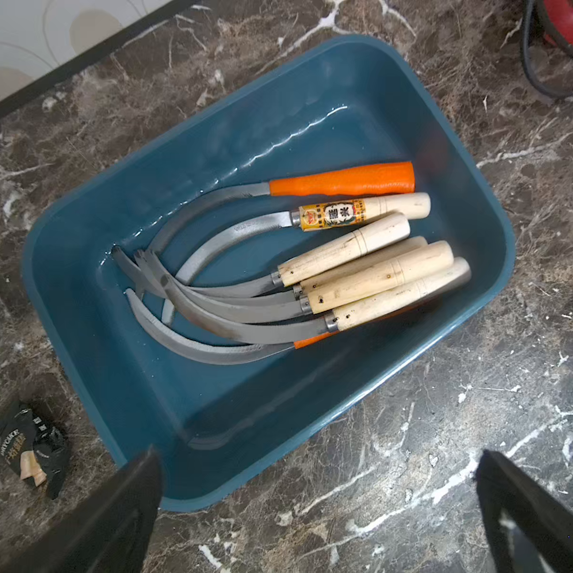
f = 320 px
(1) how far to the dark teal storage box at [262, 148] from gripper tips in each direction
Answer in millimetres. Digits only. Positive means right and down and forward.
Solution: (-58, -57, 284)
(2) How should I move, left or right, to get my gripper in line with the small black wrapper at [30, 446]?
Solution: left
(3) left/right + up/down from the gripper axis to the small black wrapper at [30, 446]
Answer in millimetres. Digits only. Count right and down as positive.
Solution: (-252, 154)
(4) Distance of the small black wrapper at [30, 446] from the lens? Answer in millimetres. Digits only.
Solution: 277
